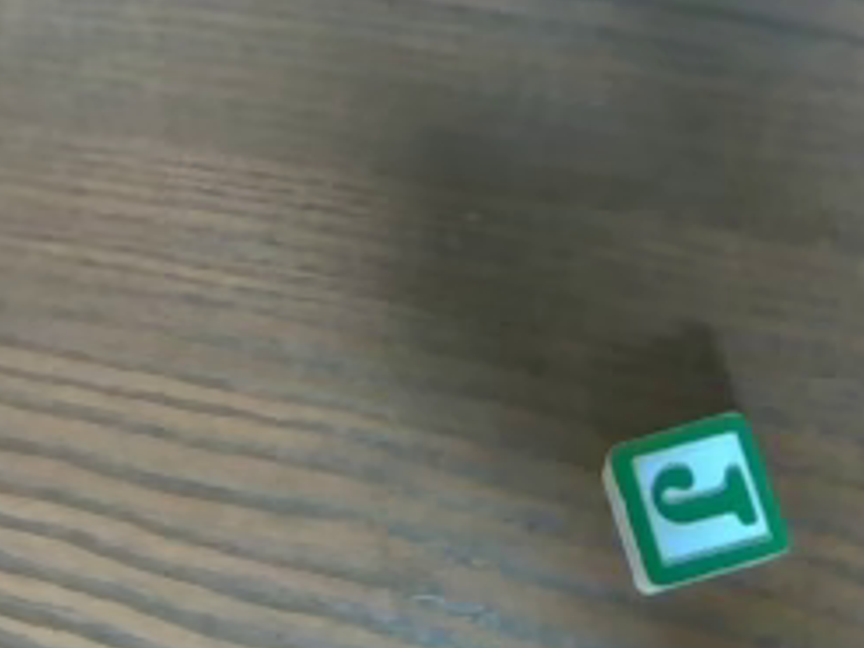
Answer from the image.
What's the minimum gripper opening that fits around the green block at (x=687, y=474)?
Looks like 3.2cm.
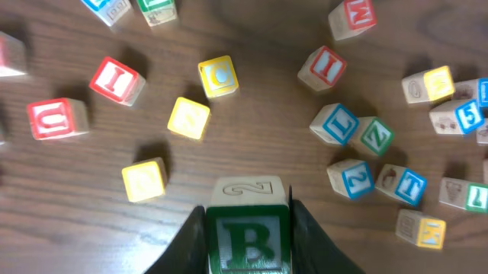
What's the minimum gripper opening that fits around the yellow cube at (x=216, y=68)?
Looks like 3.0cm.
